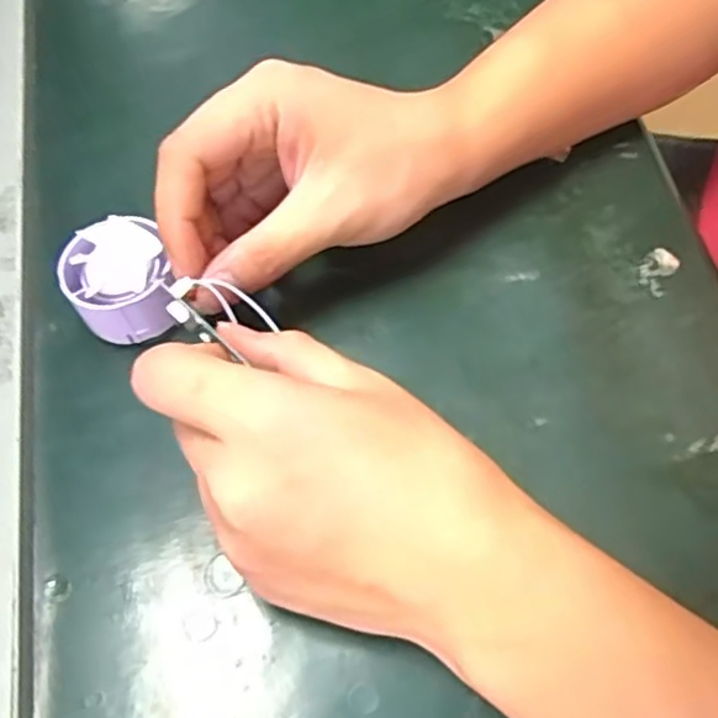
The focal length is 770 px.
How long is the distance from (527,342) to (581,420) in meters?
0.039

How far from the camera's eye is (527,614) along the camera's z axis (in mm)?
215

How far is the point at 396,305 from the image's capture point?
33.4cm

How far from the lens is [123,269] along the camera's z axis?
0.308m

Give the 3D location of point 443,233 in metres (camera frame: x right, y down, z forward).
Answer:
(0.039, -0.057, 0.350)

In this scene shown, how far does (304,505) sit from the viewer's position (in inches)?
8.60

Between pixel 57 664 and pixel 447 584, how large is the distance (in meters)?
0.138

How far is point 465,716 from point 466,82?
9.63 inches

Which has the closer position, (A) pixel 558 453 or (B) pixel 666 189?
(A) pixel 558 453

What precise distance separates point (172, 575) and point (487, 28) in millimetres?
322

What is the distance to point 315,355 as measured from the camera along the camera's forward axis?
269 millimetres

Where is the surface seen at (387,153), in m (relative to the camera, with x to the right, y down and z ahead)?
(0.011, -0.079, 0.293)

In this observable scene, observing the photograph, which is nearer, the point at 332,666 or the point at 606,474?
the point at 332,666

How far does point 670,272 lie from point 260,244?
7.20 inches

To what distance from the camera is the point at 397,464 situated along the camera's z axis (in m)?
0.227

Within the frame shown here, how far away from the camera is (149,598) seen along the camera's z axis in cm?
27.2

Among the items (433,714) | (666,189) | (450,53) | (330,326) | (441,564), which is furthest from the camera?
(450,53)

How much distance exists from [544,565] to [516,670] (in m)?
0.030

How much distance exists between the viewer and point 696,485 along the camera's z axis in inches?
11.58

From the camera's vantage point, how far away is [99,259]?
308 millimetres

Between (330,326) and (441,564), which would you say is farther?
(330,326)

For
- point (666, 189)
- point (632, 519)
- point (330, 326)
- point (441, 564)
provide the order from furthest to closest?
point (666, 189)
point (330, 326)
point (632, 519)
point (441, 564)

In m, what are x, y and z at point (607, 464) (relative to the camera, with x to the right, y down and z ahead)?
(0.097, 0.041, 0.298)
